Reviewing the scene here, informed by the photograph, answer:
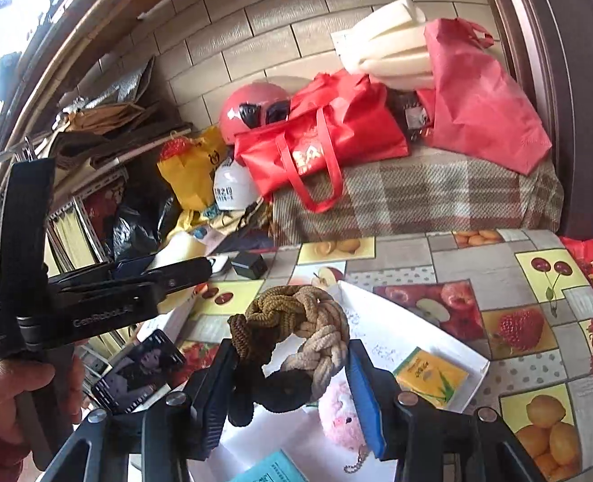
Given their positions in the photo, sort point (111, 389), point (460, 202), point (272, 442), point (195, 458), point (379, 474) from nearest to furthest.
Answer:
point (195, 458) < point (379, 474) < point (272, 442) < point (111, 389) < point (460, 202)

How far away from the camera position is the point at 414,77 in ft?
1.79

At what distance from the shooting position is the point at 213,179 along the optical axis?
2.891 ft

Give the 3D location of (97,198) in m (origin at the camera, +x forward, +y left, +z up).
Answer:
(0.922, 0.812, 0.200)

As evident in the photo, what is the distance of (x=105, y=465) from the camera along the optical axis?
3.8 cm

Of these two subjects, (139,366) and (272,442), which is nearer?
(272,442)

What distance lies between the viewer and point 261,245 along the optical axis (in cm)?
79.9

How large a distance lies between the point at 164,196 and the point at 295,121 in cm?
60.1

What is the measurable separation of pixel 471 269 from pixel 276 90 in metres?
0.68

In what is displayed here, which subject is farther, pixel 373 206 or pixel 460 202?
pixel 373 206

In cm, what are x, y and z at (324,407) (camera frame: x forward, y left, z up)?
(23.2, -2.8, -15.8)

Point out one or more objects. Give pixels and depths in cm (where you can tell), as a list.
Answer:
- yellow tissue pack (431, 376): 23.5 cm
- pink plush toy (340, 413): 22.1 cm
- braided rope ring (295, 325)

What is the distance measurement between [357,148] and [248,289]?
0.37 meters

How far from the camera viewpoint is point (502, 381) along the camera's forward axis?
0.22 metres

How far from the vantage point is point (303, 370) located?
105 millimetres

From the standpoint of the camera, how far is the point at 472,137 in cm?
45.6

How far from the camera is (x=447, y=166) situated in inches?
20.10
